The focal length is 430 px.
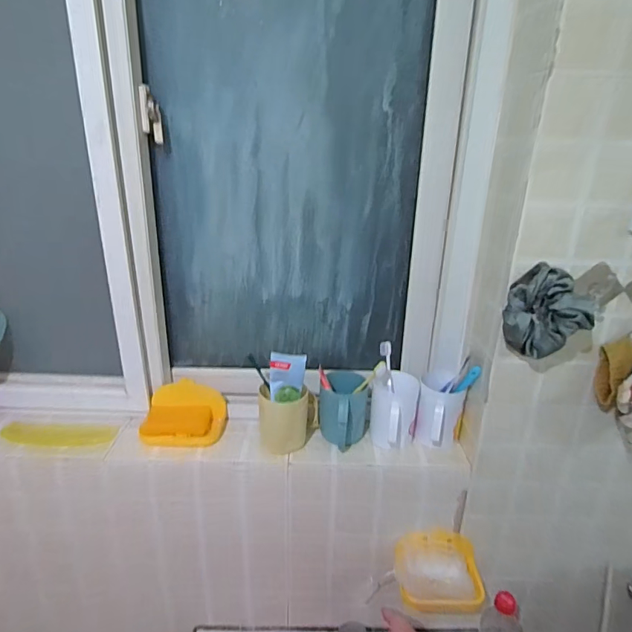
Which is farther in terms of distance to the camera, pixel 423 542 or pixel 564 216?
pixel 423 542

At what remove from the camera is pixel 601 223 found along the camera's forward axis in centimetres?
54.9

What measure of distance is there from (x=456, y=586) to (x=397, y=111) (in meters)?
0.762

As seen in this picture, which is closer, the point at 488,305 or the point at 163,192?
the point at 488,305

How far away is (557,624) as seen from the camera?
798 millimetres

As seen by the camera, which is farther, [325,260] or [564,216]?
[325,260]

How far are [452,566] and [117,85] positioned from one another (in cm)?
90.4

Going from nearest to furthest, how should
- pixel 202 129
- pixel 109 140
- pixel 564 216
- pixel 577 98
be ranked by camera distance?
pixel 577 98
pixel 564 216
pixel 109 140
pixel 202 129

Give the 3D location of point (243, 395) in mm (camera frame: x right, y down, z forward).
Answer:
(-143, 158, 852)

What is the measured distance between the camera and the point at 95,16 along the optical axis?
0.573 meters

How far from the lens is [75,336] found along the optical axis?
84.7 centimetres

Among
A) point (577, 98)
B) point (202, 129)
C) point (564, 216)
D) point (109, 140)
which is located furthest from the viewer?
point (202, 129)

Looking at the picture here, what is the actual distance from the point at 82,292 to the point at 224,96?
0.454m

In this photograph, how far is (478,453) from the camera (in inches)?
27.09

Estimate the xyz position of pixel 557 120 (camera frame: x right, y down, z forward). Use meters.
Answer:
(0.285, -0.231, 0.510)

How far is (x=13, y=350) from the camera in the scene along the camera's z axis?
0.775 m

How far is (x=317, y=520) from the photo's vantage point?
732 millimetres

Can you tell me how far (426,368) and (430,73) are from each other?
491mm

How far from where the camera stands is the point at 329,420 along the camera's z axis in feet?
2.347

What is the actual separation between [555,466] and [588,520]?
13.2 cm

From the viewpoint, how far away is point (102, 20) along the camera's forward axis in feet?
1.898

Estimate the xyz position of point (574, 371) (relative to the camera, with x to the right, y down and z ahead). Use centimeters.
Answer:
(37.6, 8.1, 62.8)

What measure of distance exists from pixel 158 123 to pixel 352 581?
33.17 inches
